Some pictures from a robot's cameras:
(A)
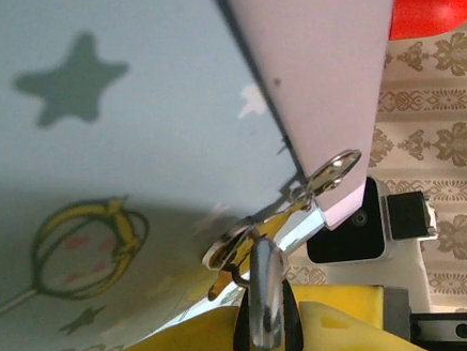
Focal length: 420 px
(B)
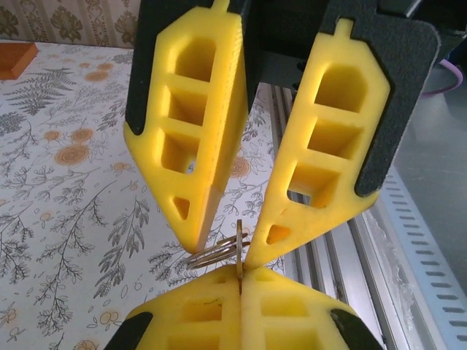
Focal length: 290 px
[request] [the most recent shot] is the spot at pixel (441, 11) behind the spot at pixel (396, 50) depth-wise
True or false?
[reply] true
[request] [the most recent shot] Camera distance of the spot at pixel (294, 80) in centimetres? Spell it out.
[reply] twelve centimetres
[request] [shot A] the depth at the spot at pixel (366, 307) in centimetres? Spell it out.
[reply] twelve centimetres
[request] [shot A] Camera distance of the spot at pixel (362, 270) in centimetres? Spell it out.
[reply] twenty centimetres
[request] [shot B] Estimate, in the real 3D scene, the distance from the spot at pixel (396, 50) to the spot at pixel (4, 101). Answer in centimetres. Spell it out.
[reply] fifty-four centimetres
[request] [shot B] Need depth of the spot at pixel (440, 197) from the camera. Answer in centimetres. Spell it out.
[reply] thirty-four centimetres
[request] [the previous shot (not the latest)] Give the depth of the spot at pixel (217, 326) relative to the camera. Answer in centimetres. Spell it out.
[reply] eight centimetres
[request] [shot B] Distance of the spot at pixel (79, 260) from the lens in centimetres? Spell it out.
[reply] twenty-five centimetres
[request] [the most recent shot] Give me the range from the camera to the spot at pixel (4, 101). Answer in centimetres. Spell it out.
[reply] forty-three centimetres
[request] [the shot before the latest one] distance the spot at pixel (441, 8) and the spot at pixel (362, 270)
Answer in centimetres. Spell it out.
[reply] thirty-nine centimetres
